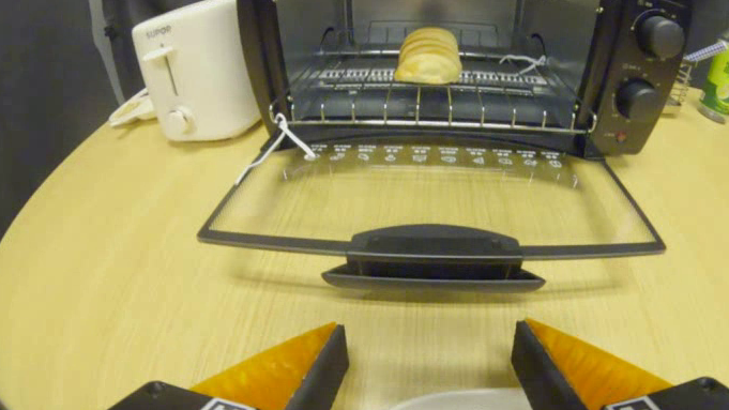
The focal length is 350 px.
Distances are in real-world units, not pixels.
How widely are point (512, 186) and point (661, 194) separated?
0.454 ft

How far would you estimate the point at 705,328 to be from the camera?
12.3cm

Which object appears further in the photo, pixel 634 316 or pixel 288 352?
pixel 634 316

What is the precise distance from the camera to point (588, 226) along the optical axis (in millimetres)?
207

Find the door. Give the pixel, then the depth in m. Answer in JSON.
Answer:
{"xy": [431, 207], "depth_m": 0.242}

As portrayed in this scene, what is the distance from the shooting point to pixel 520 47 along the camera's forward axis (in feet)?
1.099

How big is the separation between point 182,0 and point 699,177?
914 mm

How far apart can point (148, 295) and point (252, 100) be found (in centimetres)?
22.6

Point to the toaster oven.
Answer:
(466,46)

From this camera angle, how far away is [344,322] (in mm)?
174

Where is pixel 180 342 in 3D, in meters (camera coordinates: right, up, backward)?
(-0.108, -0.086, -0.164)

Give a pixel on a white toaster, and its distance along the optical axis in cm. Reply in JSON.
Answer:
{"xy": [192, 67], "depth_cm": 26.7}

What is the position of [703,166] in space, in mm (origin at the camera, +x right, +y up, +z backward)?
(346, 48, -234)

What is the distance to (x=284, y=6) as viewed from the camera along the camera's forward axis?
0.708 feet

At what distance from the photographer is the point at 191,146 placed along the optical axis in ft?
1.152

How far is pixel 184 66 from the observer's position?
266 mm

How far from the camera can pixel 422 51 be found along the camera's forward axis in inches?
8.44

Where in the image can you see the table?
(91, 286)

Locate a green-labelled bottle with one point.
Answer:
(725,70)

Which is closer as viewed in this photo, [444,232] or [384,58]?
[444,232]

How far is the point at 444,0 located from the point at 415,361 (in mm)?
408

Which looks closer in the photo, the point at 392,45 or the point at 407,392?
the point at 407,392
